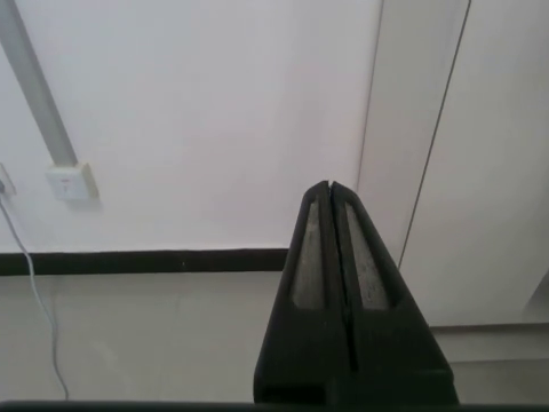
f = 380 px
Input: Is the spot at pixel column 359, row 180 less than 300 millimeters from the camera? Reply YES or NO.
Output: NO
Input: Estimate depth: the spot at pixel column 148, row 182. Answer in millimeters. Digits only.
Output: 667
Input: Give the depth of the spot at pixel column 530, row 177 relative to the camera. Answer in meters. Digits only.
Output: 0.40
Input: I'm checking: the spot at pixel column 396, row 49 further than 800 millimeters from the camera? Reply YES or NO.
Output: NO
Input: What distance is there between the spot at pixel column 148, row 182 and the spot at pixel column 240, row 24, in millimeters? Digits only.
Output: 307
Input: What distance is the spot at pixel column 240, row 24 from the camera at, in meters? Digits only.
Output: 0.54
